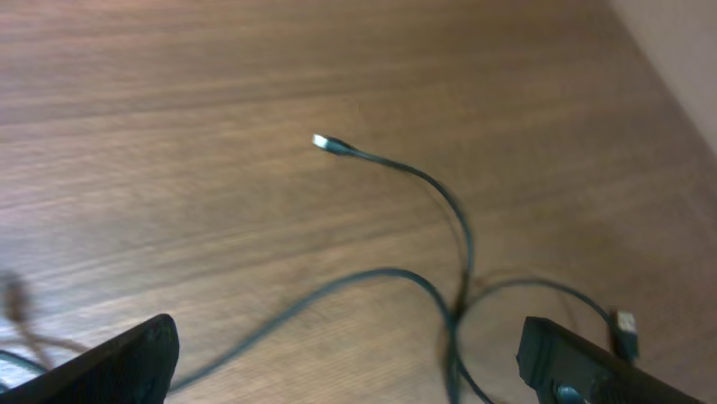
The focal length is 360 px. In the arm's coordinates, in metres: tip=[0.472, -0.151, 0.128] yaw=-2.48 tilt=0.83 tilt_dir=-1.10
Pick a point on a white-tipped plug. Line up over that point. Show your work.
White-tipped plug: at (323, 143)
Going straight down, the gripper lands at: (311, 341)
Gap right in the image: about 0.003 m
Gap up in the image: about 0.136 m
Image right, in the arm's axes = (cos(yaw), sin(yaw)) = (cos(-2.48), sin(-2.48)) = (-0.789, -0.614)
Image up, in the arm's axes = (-sin(yaw), cos(yaw)) = (0.614, -0.789)
Move = gap right * image right + gap up * image up = 0.003 * (-0.789, -0.614) + 0.136 * (0.614, -0.789) = (0.081, -0.109) m
Goal = tip + move = (0.472, -0.151) + (0.081, -0.109) = (0.553, -0.260) m
Distance to move = sqrt(0.081^2 + (-0.109)^2) = 0.136 m
Lined up already (within 0.02 m)? 0.136 >= 0.02, so no
